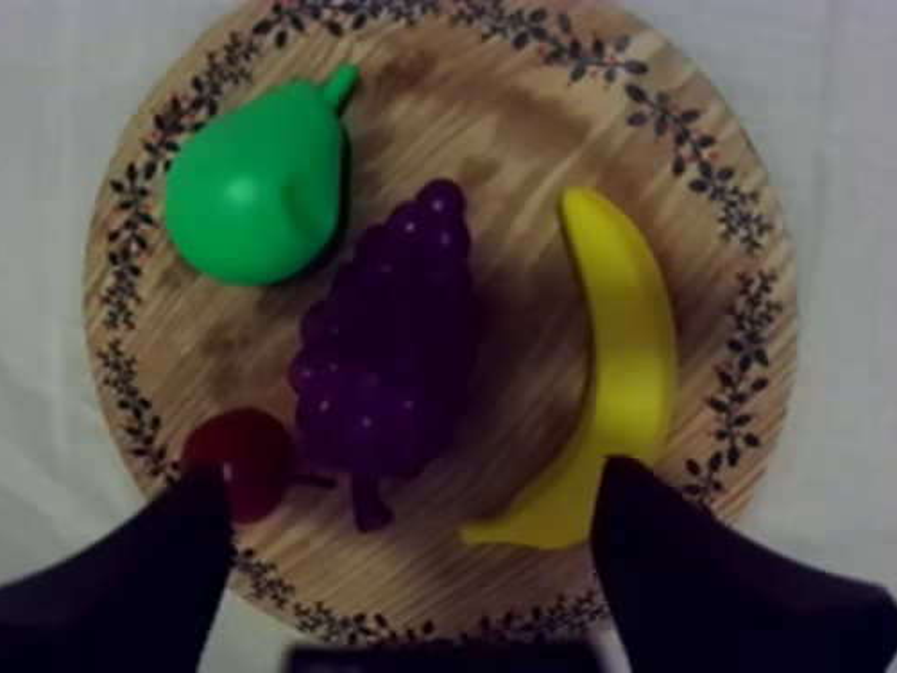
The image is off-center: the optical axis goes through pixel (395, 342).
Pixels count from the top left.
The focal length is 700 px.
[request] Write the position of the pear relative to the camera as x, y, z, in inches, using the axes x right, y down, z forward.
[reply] (-2.0, -2.2, 9.4)
